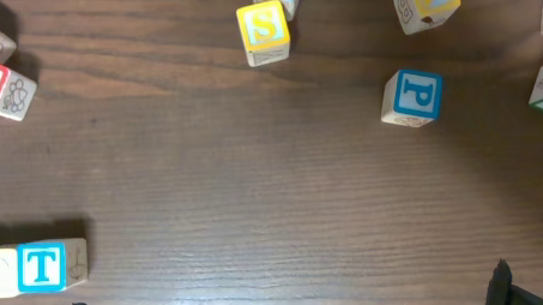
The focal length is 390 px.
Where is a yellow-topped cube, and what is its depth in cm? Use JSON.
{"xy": [266, 37], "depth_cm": 25.2}
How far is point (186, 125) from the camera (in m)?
0.278
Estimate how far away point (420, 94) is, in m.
0.253
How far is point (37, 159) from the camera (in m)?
0.274
